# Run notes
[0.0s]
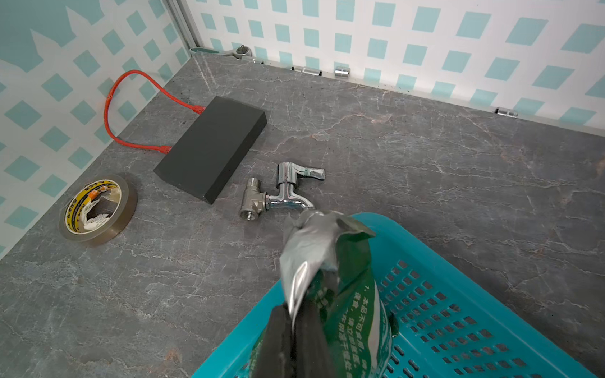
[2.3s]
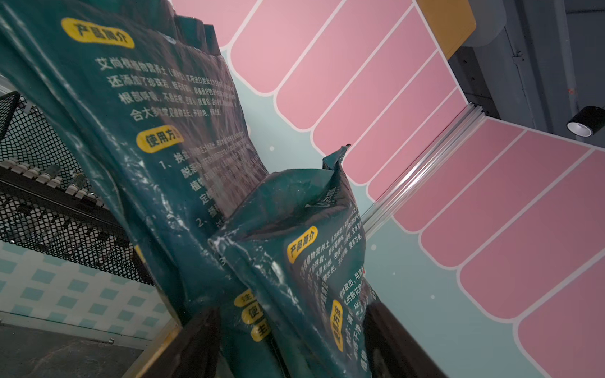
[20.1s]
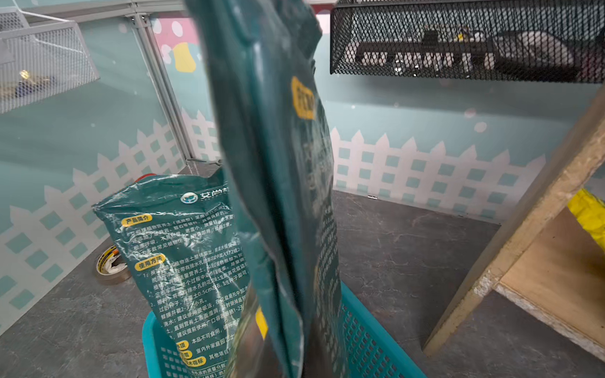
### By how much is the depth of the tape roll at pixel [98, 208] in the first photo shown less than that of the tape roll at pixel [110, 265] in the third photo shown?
0.164 m

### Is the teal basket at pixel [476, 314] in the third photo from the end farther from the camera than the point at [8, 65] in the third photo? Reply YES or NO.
NO

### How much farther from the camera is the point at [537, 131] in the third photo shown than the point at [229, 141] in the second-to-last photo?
0.288 m

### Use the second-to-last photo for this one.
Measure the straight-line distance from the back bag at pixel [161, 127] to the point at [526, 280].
0.540 m

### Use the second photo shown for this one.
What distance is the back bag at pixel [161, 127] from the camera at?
0.115 m

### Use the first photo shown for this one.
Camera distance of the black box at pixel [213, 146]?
0.357 m

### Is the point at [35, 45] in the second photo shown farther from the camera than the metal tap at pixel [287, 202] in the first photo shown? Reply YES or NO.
NO

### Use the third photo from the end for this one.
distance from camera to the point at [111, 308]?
0.282 m

